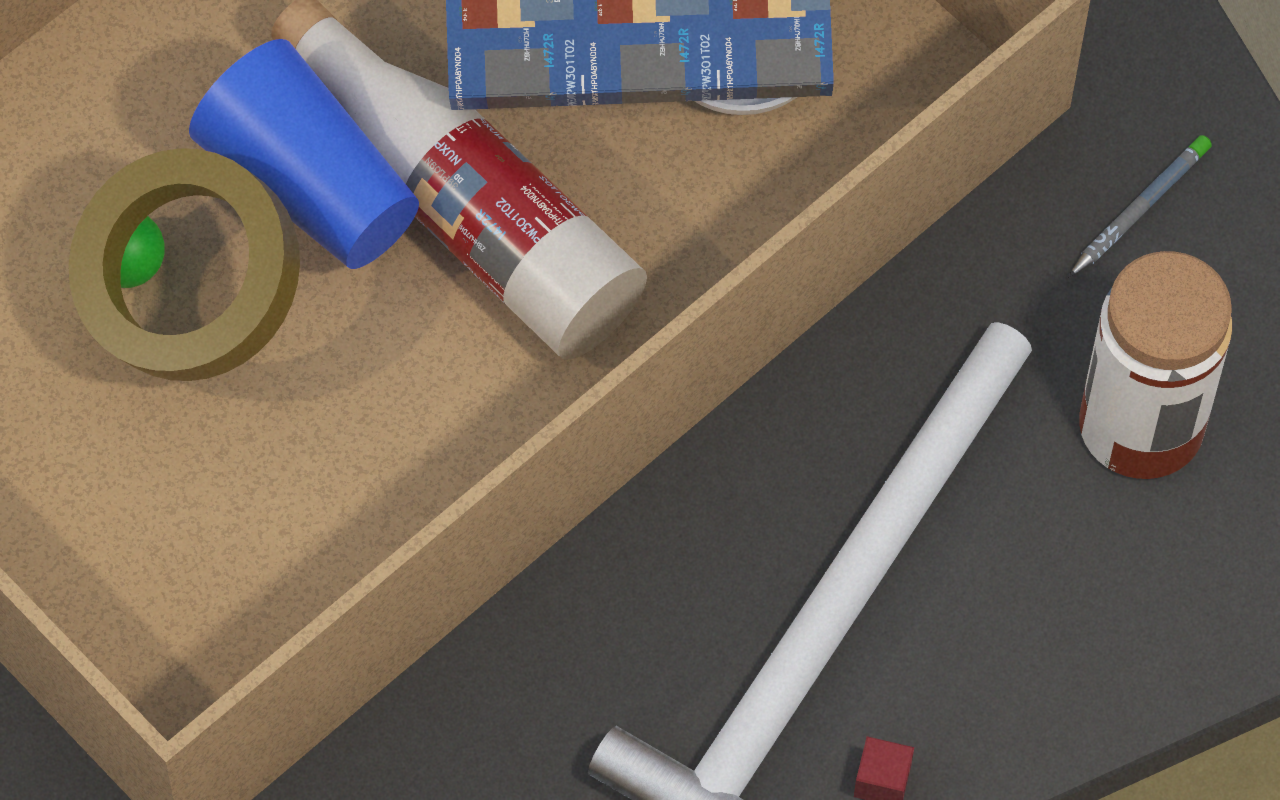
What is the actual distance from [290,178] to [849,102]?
0.300 m

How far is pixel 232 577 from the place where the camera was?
2.360 meters

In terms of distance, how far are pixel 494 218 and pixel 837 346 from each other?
0.610 feet

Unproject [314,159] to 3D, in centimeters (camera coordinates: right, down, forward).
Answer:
(-16.0, -11.8, 237.6)

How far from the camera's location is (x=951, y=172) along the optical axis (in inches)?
95.19

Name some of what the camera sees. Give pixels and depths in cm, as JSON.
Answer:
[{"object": "cup", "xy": [305, 153], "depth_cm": 237.6}]

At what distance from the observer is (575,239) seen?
237.7 cm

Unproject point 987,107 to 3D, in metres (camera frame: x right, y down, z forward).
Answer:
(0.172, -0.144, 2.388)

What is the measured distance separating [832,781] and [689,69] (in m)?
0.359

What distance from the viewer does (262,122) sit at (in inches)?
93.73

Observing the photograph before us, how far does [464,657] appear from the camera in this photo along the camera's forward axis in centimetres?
234.6

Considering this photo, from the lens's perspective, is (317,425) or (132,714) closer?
(132,714)

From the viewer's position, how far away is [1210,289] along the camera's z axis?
7.502 ft

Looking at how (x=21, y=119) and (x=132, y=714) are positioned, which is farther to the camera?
(x=21, y=119)

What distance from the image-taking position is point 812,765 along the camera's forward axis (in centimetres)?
232.3

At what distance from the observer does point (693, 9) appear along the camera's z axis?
2391mm

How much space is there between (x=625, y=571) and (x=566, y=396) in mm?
98

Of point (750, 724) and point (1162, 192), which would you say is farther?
point (1162, 192)
